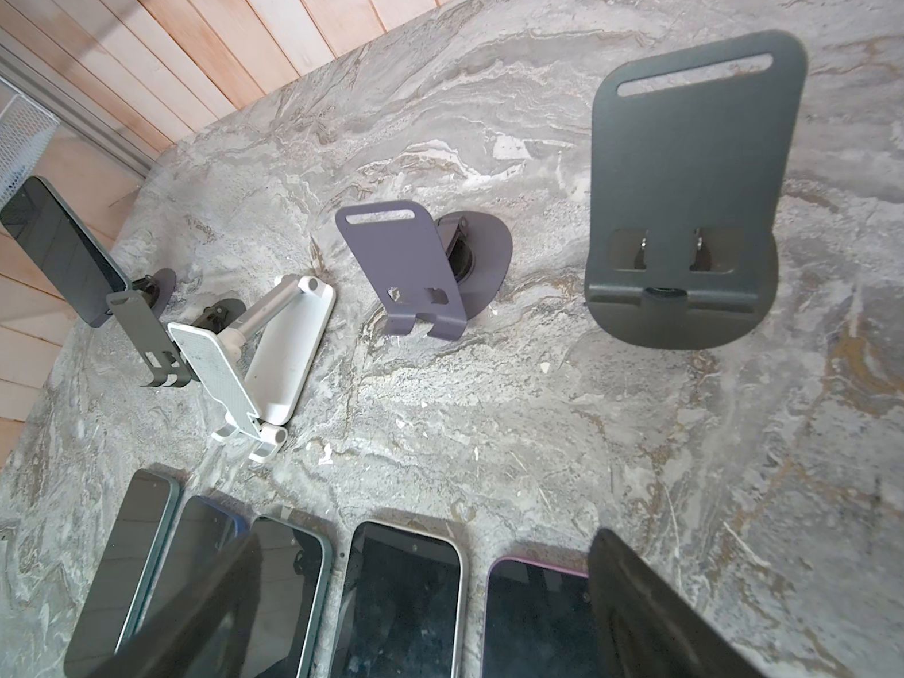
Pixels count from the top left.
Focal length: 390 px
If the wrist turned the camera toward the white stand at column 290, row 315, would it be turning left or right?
left
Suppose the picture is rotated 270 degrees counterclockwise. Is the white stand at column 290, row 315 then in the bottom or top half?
top
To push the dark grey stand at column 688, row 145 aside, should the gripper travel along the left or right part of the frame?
right
